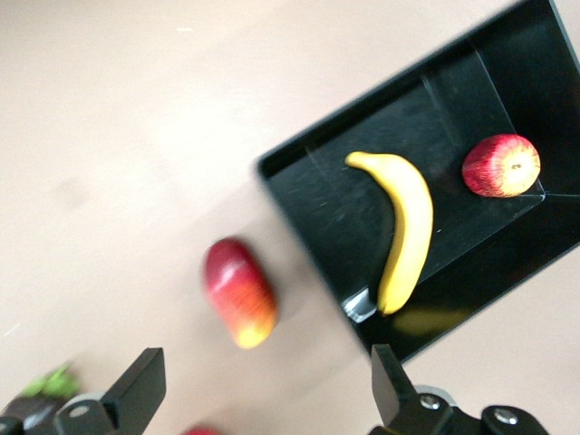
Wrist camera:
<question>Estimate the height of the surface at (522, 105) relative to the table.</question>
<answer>2.4 cm</answer>
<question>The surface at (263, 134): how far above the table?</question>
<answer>0.0 cm</answer>
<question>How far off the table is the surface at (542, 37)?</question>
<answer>7.6 cm</answer>
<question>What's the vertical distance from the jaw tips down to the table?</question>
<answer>24.8 cm</answer>
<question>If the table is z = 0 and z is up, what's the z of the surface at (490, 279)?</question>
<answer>6.8 cm</answer>
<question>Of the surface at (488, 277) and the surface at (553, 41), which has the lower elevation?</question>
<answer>the surface at (488, 277)</answer>
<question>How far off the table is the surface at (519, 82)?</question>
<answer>3.3 cm</answer>
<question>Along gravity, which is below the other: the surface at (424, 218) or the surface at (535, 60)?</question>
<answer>the surface at (424, 218)</answer>
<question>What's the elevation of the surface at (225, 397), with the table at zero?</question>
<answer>0.0 cm</answer>
